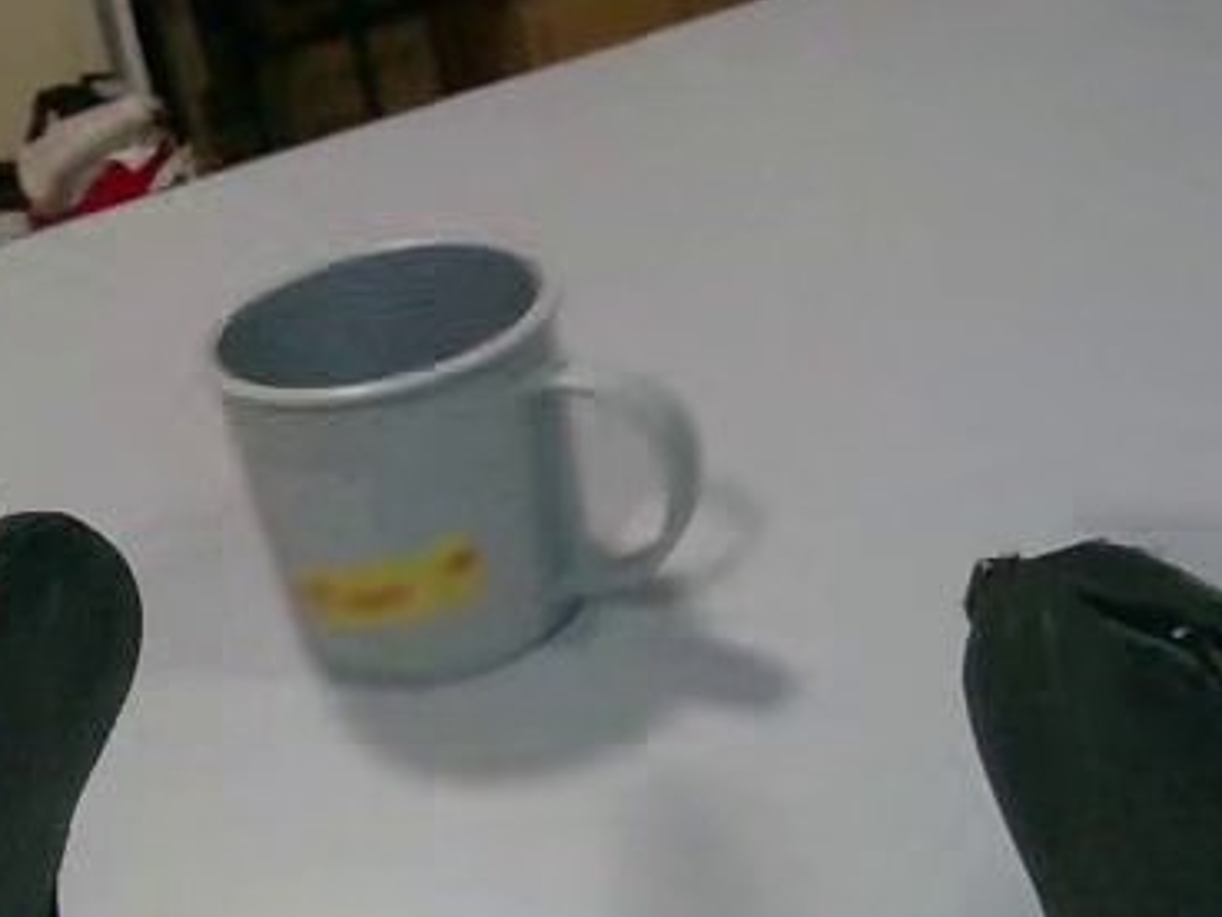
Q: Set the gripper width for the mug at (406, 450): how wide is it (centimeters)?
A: around 9.1 cm
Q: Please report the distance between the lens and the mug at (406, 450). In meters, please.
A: around 0.285 m
